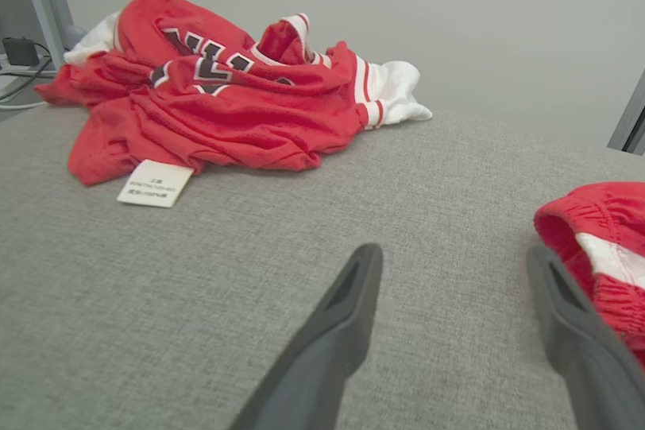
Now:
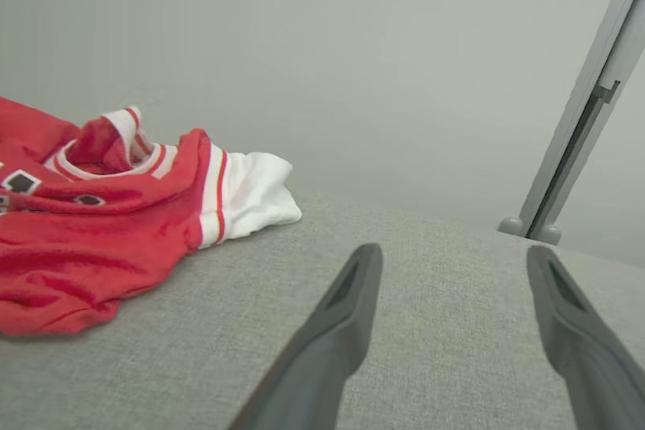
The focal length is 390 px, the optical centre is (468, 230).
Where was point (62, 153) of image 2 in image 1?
[254, 48]
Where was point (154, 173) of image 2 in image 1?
[325, 66]
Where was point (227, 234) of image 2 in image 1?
[384, 119]
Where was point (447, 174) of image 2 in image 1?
[536, 105]
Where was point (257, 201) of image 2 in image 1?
[403, 95]
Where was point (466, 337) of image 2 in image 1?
hidden
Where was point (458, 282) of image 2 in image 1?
[575, 169]
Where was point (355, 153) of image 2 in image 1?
[449, 85]
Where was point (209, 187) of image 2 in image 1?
[358, 87]
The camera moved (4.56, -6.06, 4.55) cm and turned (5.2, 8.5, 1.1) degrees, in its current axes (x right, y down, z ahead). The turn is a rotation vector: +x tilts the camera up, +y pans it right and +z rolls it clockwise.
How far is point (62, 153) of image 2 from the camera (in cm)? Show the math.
Same point in image 1: (254, 48)
Lens distortion: too large to triangulate
Estimated depth ≈ 23.2 cm
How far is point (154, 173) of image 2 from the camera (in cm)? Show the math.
Same point in image 1: (325, 66)
Lens distortion: too large to triangulate
Estimated depth ≈ 25.4 cm
